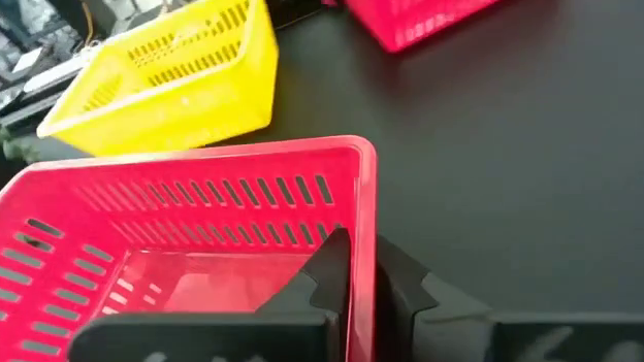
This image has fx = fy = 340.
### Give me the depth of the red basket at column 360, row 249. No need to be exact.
The camera is separated from the red basket at column 360, row 249 by 79 millimetres.

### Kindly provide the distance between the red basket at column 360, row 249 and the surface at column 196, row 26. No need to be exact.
The direct distance between the red basket at column 360, row 249 and the surface at column 196, row 26 works out to 267 millimetres.

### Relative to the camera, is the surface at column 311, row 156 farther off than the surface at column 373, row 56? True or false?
False

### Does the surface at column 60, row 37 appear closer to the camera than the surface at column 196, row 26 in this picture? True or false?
False

